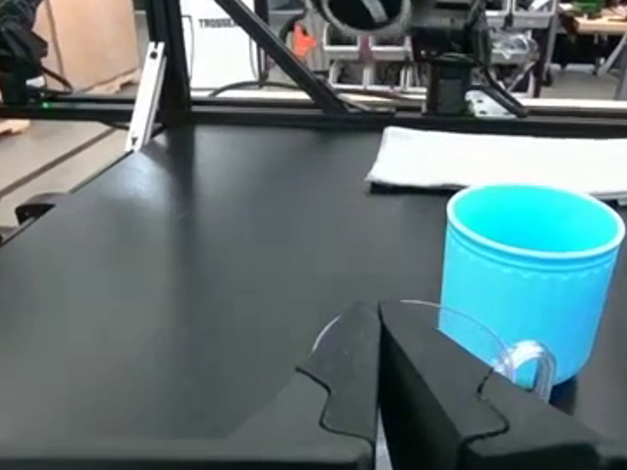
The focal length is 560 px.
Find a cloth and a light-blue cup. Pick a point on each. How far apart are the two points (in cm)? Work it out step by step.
Cloth: pixel (430, 160), depth ≈ 60.0 cm
Light-blue cup: pixel (515, 222), depth ≈ 32.7 cm
Difference in the image plane ≈ 6.9 cm
Depth difference = 60.0 - 32.7 = 27.3 cm
Total distance = √(difference in the image plane² + depth difference²) = √(6.9² + 27.3²) = 28.2 cm
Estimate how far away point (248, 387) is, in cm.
31.5
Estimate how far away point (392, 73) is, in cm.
239.5
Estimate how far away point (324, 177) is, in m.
0.584
